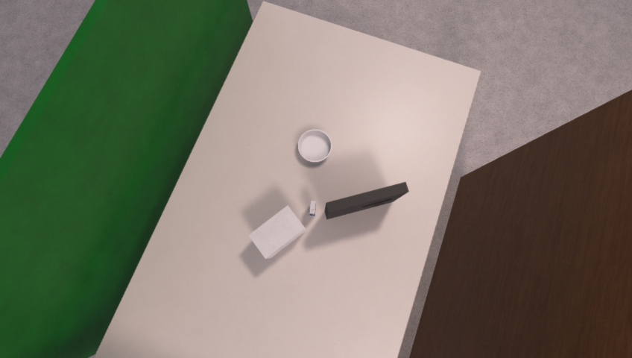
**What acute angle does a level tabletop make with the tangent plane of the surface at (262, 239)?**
Around 0 degrees.

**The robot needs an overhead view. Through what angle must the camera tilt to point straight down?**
Around 12 degrees.

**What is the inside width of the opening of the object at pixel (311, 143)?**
Around 8.0 centimetres.

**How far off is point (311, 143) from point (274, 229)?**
Around 25.0 centimetres.

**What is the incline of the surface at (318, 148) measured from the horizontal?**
Around 0 degrees.

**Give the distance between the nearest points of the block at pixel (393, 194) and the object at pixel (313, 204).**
Around 2.2 centimetres.

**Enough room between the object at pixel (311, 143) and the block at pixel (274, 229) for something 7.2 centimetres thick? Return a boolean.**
True

